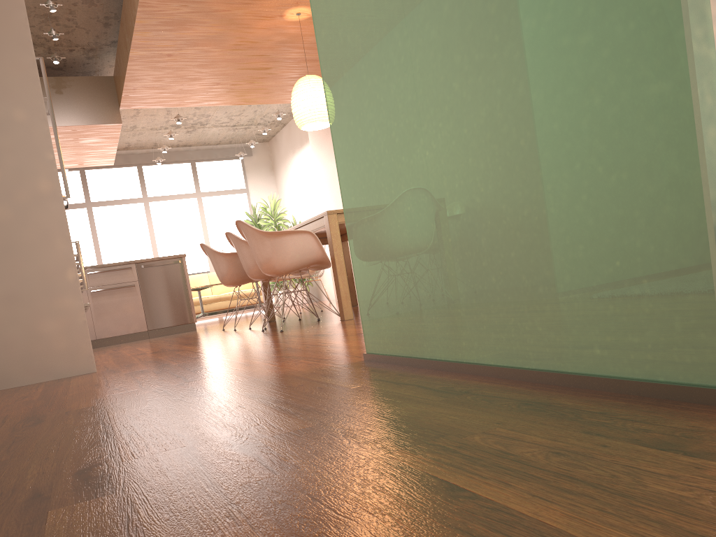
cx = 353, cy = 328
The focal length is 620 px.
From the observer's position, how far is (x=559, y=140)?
1169mm

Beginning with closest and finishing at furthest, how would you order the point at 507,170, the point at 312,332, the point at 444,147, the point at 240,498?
the point at 240,498 → the point at 507,170 → the point at 444,147 → the point at 312,332

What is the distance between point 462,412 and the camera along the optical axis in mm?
1184

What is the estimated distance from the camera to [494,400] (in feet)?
4.06

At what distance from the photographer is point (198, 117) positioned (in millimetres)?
10394

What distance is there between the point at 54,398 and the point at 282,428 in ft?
5.37

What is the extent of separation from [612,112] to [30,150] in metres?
3.30

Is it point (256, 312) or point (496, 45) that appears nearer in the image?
point (496, 45)

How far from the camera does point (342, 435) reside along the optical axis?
1150 mm

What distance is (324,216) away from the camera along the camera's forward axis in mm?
4530

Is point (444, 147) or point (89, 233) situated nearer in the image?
point (444, 147)

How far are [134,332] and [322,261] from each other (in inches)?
128

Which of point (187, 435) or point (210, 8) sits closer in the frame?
point (187, 435)

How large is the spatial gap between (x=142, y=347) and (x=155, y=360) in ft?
6.11

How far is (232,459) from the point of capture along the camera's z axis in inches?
43.6

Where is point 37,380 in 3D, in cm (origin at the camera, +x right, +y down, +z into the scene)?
(-175, 29, 342)

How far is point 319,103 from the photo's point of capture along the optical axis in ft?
18.3

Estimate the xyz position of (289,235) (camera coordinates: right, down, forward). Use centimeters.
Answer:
(-46, -67, 445)

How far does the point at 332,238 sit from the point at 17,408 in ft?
8.48

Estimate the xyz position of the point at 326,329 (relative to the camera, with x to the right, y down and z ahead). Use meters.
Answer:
(-0.17, 0.01, 3.95)

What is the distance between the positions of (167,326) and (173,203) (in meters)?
5.71

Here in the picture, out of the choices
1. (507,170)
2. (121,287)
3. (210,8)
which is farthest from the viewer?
(121,287)

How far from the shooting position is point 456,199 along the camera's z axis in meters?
1.50
